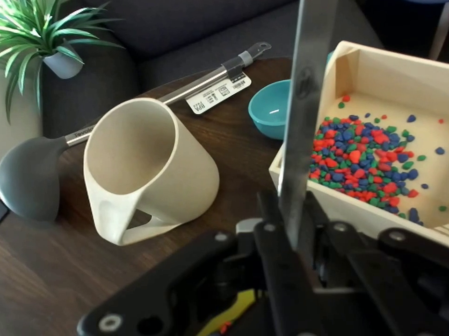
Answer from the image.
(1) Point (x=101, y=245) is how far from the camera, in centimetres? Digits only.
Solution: 35.1
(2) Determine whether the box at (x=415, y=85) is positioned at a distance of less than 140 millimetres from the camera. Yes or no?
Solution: No
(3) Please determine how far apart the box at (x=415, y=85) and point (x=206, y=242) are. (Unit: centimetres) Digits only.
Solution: 25.7
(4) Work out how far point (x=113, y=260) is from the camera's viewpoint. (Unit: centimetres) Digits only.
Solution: 34.0
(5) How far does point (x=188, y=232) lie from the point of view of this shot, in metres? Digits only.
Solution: 0.329
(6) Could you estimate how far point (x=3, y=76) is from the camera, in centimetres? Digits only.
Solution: 100.2
